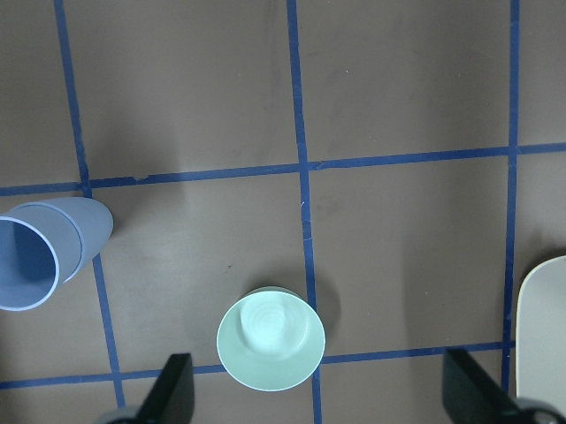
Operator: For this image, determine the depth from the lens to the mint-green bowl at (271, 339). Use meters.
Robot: 0.50m.
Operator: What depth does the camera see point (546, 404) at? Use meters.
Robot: Close to 0.51m.
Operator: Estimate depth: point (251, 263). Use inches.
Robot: It's roughly 19in from the lens.
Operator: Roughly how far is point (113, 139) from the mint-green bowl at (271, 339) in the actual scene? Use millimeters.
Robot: They're about 293mm apart.
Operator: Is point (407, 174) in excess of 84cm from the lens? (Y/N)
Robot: N
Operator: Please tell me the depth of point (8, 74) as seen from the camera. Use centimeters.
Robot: It's 43cm away.
